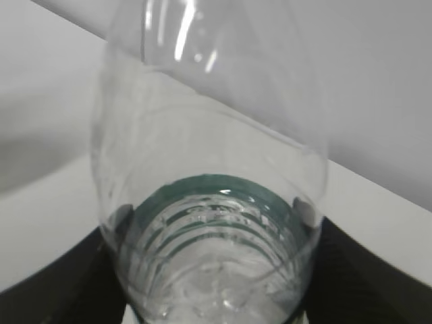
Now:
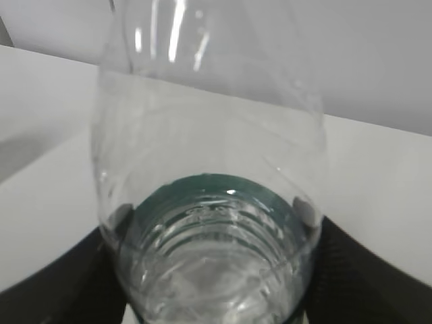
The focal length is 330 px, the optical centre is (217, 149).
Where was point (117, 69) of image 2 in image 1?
[124, 53]
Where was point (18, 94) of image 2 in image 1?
[22, 60]
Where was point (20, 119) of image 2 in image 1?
[25, 90]
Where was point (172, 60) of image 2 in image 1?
[178, 60]
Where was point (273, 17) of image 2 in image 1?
[282, 52]
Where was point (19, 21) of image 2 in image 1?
out of view
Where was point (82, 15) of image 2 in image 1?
out of view
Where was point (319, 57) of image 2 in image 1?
[315, 96]
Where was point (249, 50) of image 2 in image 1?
[254, 72]
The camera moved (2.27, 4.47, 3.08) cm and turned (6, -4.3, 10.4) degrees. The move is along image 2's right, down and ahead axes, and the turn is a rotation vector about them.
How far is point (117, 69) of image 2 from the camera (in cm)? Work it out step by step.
Same point in image 1: (124, 53)
Lens distortion: small
Corrected for the turn = (124, 53) rotated by (-6, 4.3, -10.4) degrees = (140, 106)
Parallax in y = 106 − 69 = 37 px
Pixels from centre = 106 − 149 = -43 px
Depth = (focal length × move down − pixels from centre × move ahead) ÷ parallax = (330 × 4.47 − (-43) × 3.08) ÷ 37 = (1475.1 − (-132.44)) ÷ 37 = 1607.54 ÷ 37 = 43.4 cm
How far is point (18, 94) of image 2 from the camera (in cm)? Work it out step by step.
Same point in image 1: (22, 60)
Lens distortion: small
Corrected for the turn = (22, 60) rotated by (-6, 4.3, -10.4) degrees = (48, 131)
Parallax in y = 131 − 94 = 37 px
Pixels from centre = 131 − 149 = -18 px
Depth = (focal length × move down − pixels from centre × move ahead) ÷ parallax = (330 × 4.47 − (-18) × 3.08) ÷ 37 = (1475.1 − (-55.44)) ÷ 37 = 1530.54 ÷ 37 = 41.4 cm
